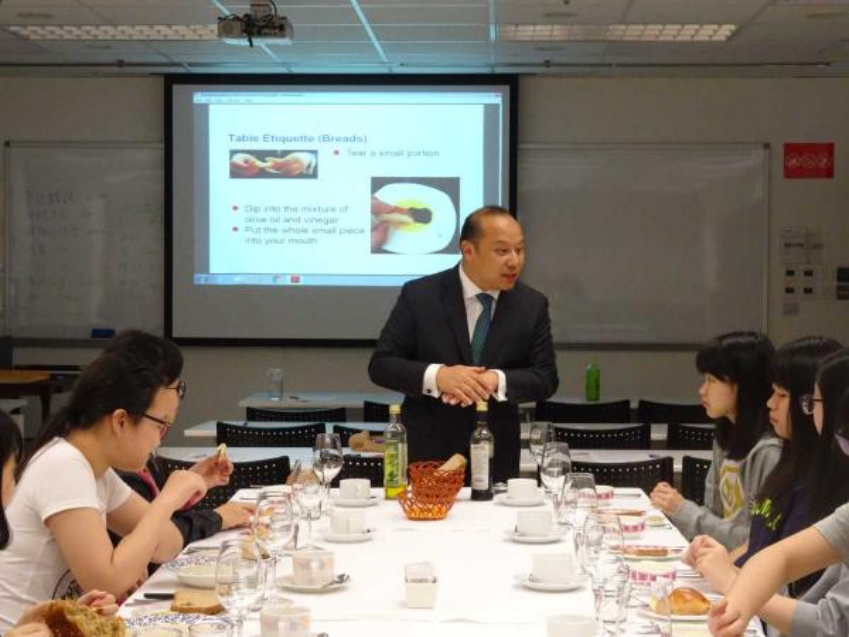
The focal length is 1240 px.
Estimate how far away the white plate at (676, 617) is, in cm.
247.3
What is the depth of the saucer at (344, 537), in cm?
326.4
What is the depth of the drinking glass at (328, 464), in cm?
364.6
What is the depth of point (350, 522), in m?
3.303
